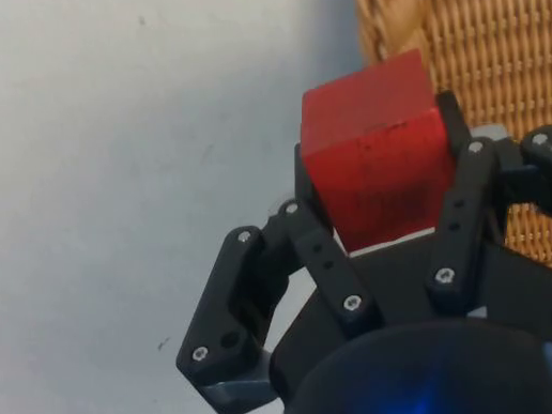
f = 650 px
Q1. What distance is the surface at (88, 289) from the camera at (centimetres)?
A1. 46

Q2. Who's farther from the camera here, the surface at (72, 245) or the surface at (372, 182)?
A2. surface at (72, 245)

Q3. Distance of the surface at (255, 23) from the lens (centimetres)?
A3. 35

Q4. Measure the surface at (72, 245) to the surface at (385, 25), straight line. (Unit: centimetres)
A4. 26

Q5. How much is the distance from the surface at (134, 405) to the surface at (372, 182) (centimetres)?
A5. 41

